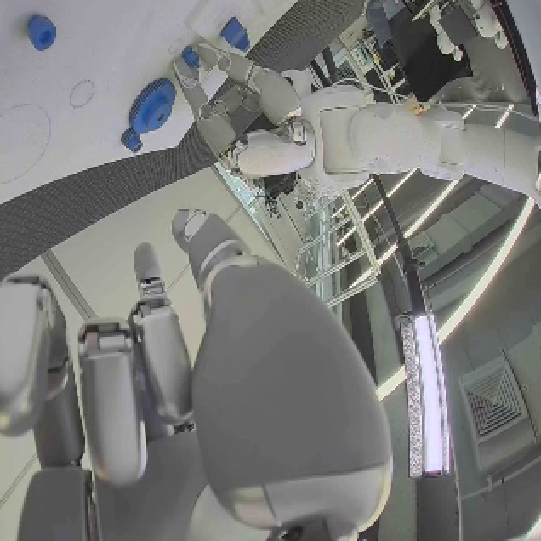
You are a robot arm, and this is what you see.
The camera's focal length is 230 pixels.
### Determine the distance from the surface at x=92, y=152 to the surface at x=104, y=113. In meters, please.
0.048 meters

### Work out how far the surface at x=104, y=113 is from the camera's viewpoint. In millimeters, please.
165 millimeters

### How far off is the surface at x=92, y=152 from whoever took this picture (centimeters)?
19.0 centimeters

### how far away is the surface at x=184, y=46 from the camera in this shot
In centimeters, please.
18.6 centimeters

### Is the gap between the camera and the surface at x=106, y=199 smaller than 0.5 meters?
yes

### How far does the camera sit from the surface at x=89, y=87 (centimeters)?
12.5 centimeters

